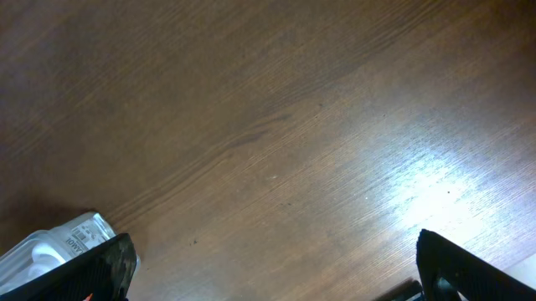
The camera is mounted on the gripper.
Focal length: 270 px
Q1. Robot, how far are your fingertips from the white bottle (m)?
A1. about 0.326 metres

